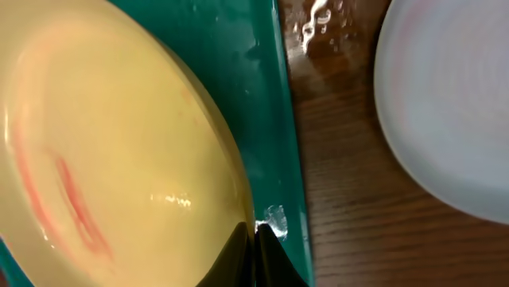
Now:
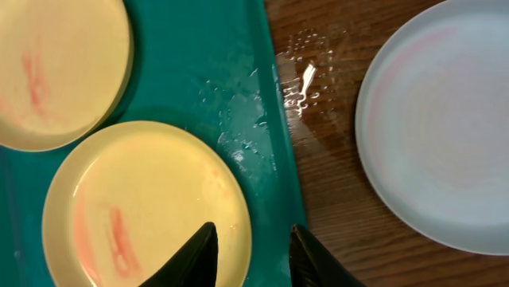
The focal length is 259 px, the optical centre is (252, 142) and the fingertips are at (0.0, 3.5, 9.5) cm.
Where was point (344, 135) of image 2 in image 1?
[359, 71]
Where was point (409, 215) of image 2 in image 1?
[427, 175]
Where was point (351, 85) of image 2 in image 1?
[377, 3]
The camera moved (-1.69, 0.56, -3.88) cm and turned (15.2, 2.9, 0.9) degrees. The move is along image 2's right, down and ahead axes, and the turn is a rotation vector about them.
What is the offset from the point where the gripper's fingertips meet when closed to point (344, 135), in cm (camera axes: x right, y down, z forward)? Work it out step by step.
In image 1: (359, 71)
Lens distortion: small
Without the rotation = (359, 71) rotated by (-15.2, -2.9, -0.9) degrees = (340, 141)
Parallax in y = 141 - 135 = 6 px, too small to triangulate
Estimated depth: about 21.1 cm
Right of the camera = (x - centre x) * depth / focal length = (344 - 252) * 21.1 / 259 = 7.5 cm
Down from the camera = (y - centre y) * depth / focal length = (135 - 142) * 21.1 / 259 = -0.6 cm
From the fingertips = (right, down, depth) - fingertips = (7.5, -0.6, 21.1) - (0.0, 3.5, 9.5) = (7.5, -4.1, 11.6) cm
Would closing now pinch that exact spot? no
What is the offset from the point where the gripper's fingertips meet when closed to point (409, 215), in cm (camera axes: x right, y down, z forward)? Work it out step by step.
In image 1: (427, 175)
Lens distortion: small
Without the rotation = (427, 175) rotated by (-15.2, -2.9, -0.9) degrees = (421, 244)
Parallax in y = 244 - 215 = 29 px
Pixels from centre = 244 - 142 = 102 px
Depth = (focal length * move down - pixels from centre * move ahead) / parallax = (259 * 0.56 - 102 * (-3.88)) / 29 = (145.04 - (-395.76)) / 29 = 540.8 / 29 = 18.6 cm
Right of the camera: about 11.4 cm
Down from the camera: about 5.3 cm
From the fingertips = (right, down, depth) - fingertips = (11.4, 5.3, 18.6) - (0.0, 3.5, 9.5) = (11.4, 1.8, 9.1) cm
Would closing now pinch that exact spot? no
